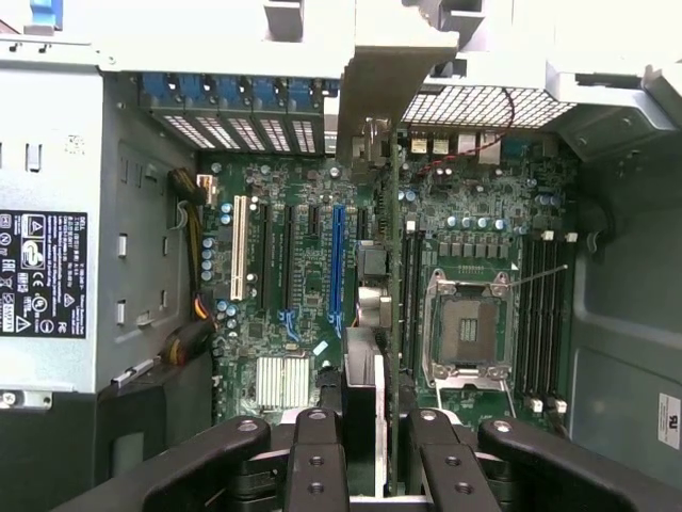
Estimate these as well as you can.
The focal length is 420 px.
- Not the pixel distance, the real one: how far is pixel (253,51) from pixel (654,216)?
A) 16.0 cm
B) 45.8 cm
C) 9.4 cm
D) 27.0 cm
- D
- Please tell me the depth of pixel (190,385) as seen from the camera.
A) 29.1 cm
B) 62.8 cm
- A
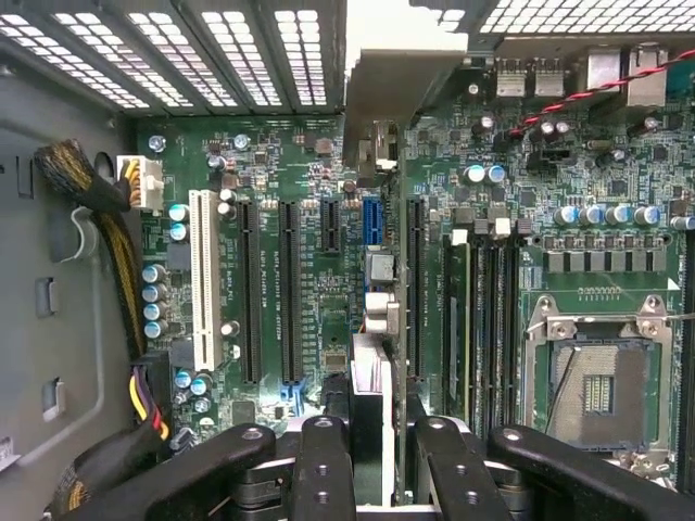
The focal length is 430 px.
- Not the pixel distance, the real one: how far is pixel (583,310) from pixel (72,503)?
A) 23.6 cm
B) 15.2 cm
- A
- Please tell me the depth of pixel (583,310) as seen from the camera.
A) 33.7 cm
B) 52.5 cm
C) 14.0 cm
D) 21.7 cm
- D
